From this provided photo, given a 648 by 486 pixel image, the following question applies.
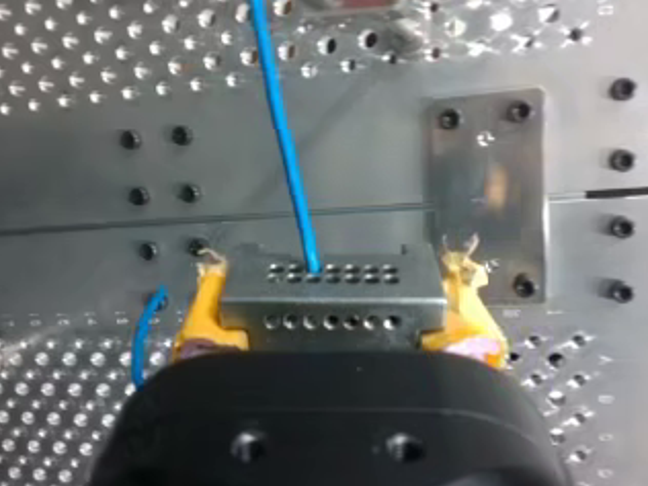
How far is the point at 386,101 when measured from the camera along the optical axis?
11.67 inches

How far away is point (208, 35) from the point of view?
31.3cm

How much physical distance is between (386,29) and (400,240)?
0.332 feet

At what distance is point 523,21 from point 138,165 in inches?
8.21

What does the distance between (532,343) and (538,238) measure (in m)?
0.054

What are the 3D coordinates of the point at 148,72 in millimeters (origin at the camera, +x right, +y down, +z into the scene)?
(-93, -91, 331)

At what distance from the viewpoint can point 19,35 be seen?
0.341 metres

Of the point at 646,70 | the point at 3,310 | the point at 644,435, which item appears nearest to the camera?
the point at 646,70

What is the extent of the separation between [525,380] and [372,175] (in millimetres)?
128

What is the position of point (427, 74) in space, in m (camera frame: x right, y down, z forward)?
(0.049, -0.079, 0.289)

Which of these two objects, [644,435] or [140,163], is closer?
[644,435]

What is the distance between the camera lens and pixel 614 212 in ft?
0.917

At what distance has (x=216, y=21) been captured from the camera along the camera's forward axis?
0.311 m

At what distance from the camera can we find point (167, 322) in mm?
355

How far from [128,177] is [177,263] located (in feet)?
0.179

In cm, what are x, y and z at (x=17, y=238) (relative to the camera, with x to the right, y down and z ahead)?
(-18.3, -0.2, 37.1)

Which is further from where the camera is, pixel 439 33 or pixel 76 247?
pixel 76 247

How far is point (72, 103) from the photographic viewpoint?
343mm

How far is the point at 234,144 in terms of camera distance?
32.2 cm

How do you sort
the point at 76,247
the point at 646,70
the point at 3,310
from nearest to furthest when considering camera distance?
1. the point at 646,70
2. the point at 76,247
3. the point at 3,310

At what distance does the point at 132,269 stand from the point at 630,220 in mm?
261

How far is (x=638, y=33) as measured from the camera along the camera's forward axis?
0.263m

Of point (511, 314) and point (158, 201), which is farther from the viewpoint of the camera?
point (158, 201)
